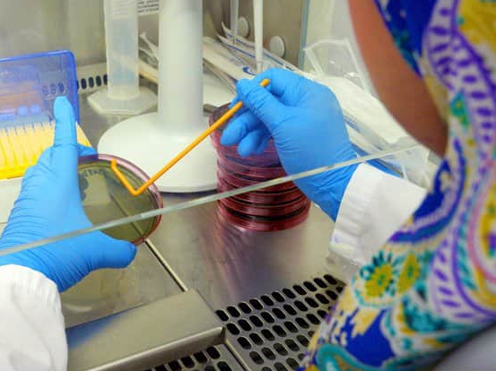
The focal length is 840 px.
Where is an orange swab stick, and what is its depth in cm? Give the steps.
Pixel: (182, 152)
Edges: (125, 188), (270, 81)
Size in pixels = sqrt((270 - 125)**2 + (188 - 81)**2) = 180 px
Actual size ~ 16.2 cm
Distance = focal length * actual size / size in pixels = 840 * 16.2 / 180 = 75.6 cm
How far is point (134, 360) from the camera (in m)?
0.633
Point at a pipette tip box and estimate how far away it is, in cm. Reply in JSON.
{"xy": [9, 124], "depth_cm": 80.0}
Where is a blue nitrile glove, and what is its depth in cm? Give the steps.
Pixel: (57, 216)
Edges: (55, 100), (61, 291)
Size in pixels = sqrt((61 - 55)**2 + (291 - 100)**2) = 191 px
Actual size ~ 15.3 cm
Distance = focal length * actual size / size in pixels = 840 * 15.3 / 191 = 67.3 cm
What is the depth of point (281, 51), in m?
0.875
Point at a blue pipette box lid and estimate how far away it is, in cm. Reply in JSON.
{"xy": [13, 90], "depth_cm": 81.5}
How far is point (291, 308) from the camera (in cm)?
71.7
